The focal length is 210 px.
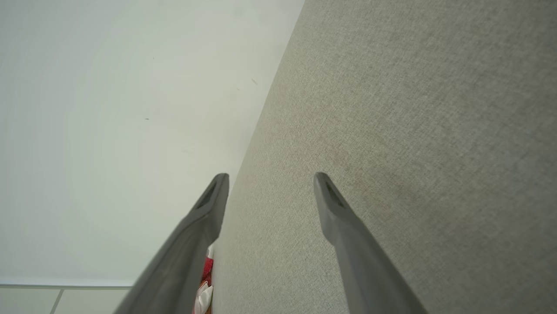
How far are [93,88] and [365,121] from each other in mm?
620

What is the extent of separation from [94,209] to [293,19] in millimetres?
862

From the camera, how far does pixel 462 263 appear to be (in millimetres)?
93

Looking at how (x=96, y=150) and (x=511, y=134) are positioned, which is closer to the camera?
(x=511, y=134)

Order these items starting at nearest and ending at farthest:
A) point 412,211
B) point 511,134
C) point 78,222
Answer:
1. point 511,134
2. point 412,211
3. point 78,222

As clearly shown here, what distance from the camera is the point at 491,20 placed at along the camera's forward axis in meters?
0.093

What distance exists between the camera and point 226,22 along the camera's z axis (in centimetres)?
45.8

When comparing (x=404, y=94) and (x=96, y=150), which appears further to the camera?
(x=96, y=150)

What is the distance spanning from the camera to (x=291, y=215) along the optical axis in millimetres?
215

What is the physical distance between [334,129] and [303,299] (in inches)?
5.83

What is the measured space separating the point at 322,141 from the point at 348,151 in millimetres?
34

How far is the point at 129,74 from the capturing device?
48.8cm

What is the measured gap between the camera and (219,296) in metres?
0.408

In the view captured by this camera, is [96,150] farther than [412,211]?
Yes

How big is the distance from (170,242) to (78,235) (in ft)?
3.423

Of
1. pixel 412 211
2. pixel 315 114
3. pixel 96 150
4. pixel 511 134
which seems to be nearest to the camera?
pixel 511 134

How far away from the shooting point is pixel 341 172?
16.4 cm

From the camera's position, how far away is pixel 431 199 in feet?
0.354

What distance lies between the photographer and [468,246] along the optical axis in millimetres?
91

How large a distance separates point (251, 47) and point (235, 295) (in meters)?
0.497

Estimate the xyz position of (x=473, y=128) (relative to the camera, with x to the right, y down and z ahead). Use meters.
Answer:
(0.092, -0.013, 0.096)

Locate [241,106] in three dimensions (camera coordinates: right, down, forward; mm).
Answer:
(-96, -133, 578)

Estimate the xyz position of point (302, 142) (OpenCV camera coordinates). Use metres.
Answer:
(0.027, -0.014, 0.220)
